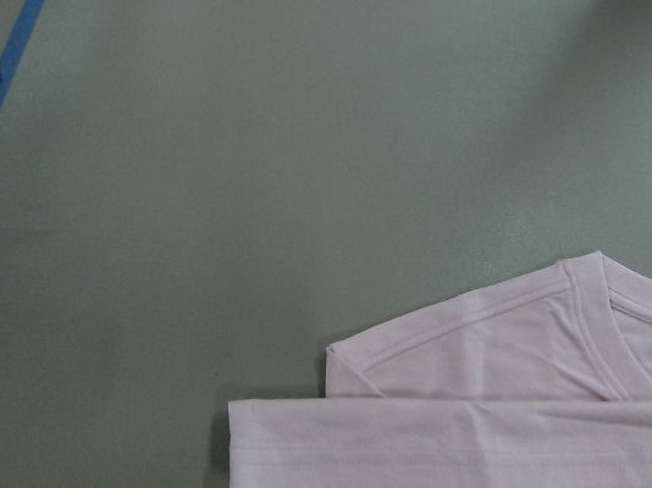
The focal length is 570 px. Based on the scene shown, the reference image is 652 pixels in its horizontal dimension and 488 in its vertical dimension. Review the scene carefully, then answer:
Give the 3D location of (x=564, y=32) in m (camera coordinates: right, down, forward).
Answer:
(0.150, -0.133, 0.351)

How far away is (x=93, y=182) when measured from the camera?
0.908 feet

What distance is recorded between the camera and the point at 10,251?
0.260 meters

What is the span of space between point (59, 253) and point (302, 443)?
14.0 centimetres

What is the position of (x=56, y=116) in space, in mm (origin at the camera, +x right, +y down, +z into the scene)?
(-136, -64, 286)

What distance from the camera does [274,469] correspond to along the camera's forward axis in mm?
240

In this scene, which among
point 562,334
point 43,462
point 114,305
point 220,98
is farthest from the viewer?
point 220,98

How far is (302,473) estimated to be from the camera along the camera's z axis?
0.242 metres

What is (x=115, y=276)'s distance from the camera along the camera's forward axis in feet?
0.861

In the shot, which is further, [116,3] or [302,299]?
[116,3]

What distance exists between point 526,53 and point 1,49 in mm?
295

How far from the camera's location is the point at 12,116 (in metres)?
0.283

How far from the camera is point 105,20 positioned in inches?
12.21

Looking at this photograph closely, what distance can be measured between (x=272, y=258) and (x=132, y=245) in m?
0.066

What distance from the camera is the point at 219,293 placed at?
26.6cm

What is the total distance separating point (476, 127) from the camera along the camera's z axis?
318mm

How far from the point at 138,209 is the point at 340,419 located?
0.448 feet

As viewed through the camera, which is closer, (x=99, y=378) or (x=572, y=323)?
(x=99, y=378)

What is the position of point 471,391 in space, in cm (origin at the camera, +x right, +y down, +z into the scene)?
(6.8, 6.9, 26.5)

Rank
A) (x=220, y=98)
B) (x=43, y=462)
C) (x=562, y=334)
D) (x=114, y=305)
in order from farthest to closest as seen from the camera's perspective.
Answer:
(x=220, y=98) → (x=562, y=334) → (x=114, y=305) → (x=43, y=462)

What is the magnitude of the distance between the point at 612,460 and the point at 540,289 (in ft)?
0.276

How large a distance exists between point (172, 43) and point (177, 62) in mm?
13

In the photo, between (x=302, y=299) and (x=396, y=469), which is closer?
(x=396, y=469)
